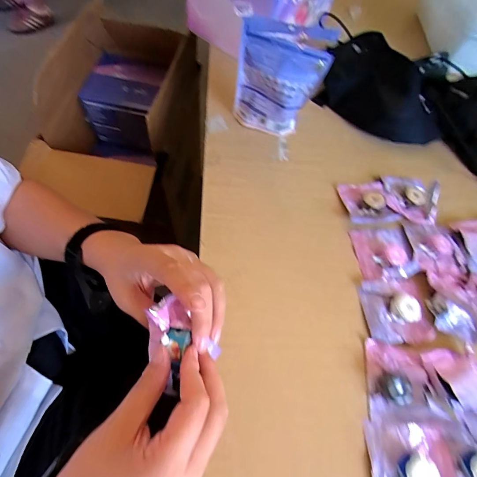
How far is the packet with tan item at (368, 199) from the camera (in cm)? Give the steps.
Opposite edges: (337, 185), (400, 219)
True size ~ 11.4 cm
Apparent size = sqrt((400 - 337)**2 + (219 - 185)**2) = 72 px
Focal length ~ 290 px
Depth = focal length * true size / apparent size = 290 * 11.4 / 72 = 45.9 cm
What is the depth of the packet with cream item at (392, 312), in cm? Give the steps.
Opposite edges: (360, 284), (434, 338)
True size ~ 12.2 cm
Apparent size = sqrt((434 - 360)**2 + (338 - 284)**2) = 92 px
Depth = focal length * true size / apparent size = 290 * 12.2 / 92 = 38.5 cm
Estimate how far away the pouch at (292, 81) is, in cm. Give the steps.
Opposite edges: (291, 24), (274, 135)
True size ~ 18.1 cm
Apparent size = sqrt((291 - 274)**2 + (135 - 24)**2) = 112 px
Depth = focal length * true size / apparent size = 290 * 18.1 / 112 = 46.9 cm
